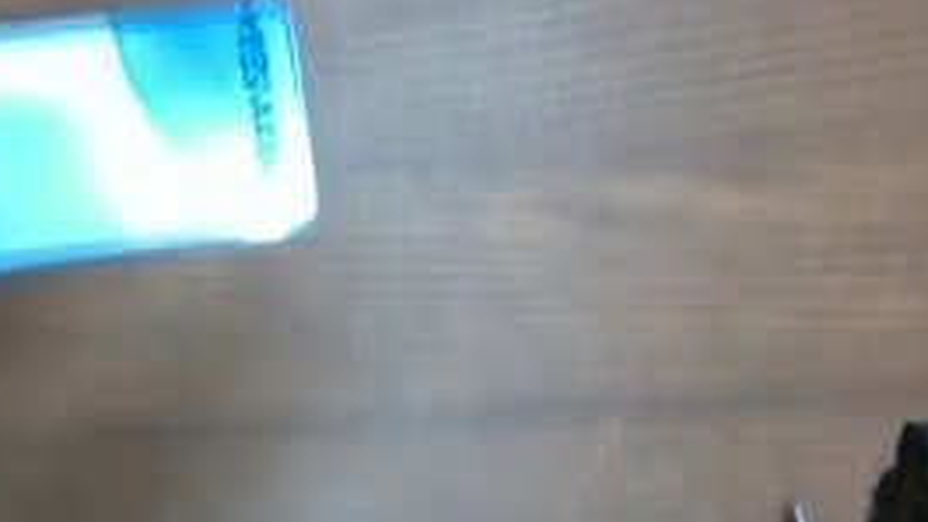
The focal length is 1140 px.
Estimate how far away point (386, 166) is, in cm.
37.8
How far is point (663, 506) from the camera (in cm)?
38.0
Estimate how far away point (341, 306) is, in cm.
37.3
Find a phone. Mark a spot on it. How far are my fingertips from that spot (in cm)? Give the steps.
Where the fingertips would meet: pixel (338, 500), depth ~ 9.5 cm
Phone: pixel (22, 145), depth ~ 35.7 cm
Forward = object depth - fingertip depth = 35.7 - 9.5 = 26.2 cm
Right of the fingertips ~ -10.1 cm
Down from the fingertips ~ -1.9 cm
Distance = sqrt(forward**2 + right**2 + down**2) = sqrt(26.2**2 + (-10.1)**2 + (-1.9)**2) = 28.1 cm
